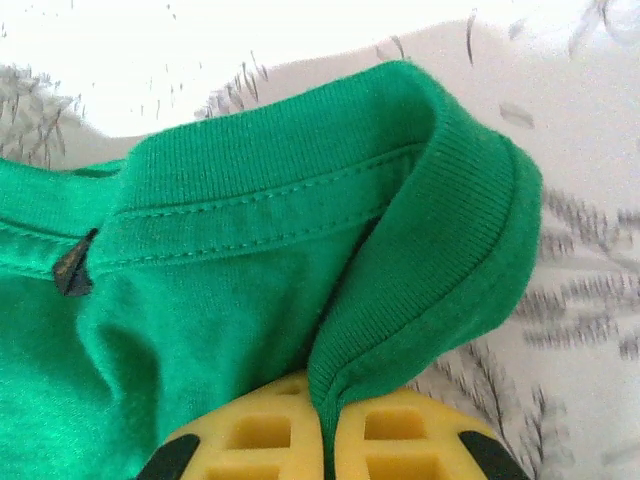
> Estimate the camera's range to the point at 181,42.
0.104 metres
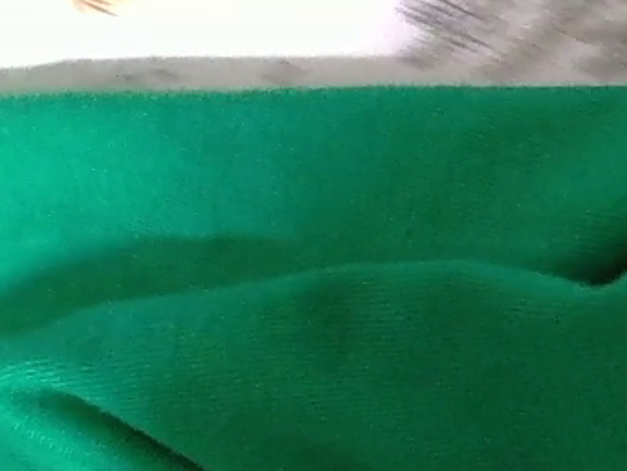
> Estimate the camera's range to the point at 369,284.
0.079 metres
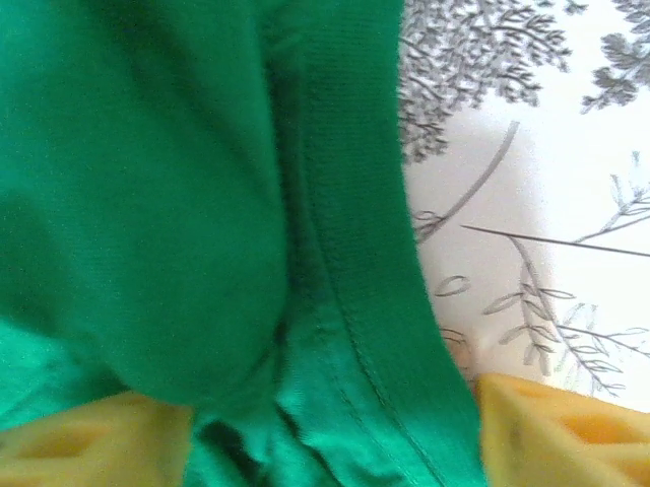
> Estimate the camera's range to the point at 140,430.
0.070 metres
